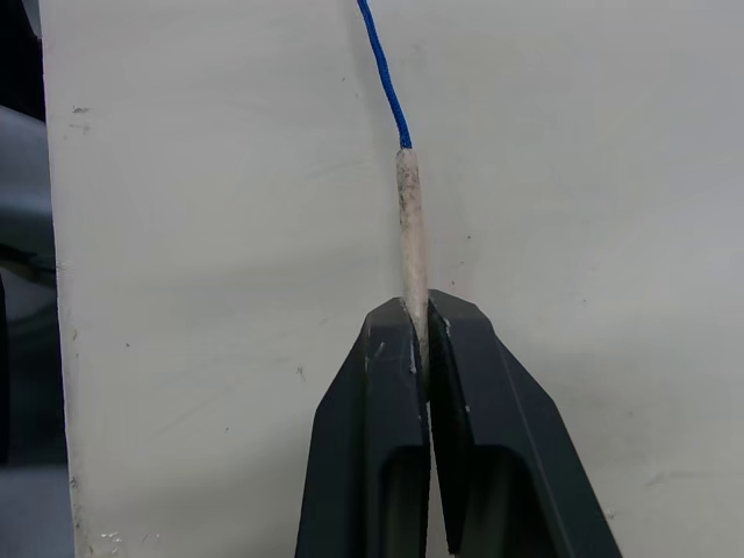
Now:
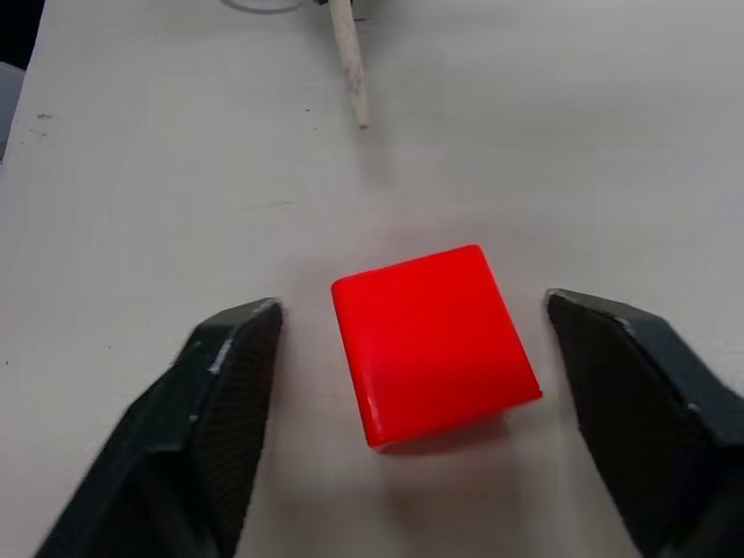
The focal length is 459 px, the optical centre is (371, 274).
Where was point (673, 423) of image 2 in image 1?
on the gripper
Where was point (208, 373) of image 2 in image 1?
on the gripper
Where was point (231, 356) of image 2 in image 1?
on the gripper
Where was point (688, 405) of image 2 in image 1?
on the gripper
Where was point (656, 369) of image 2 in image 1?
on the gripper
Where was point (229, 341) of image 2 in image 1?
on the gripper
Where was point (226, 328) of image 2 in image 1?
on the gripper
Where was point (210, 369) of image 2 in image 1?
on the gripper
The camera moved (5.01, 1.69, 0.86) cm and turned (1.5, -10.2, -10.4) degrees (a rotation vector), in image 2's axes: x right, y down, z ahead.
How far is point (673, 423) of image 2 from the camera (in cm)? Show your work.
In image 1: it moves with the camera, so can't triangulate
Depth by eye ≈ 6.2 cm
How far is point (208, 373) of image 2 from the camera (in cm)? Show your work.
In image 1: it moves with the camera, so can't triangulate
Depth by eye ≈ 6.6 cm
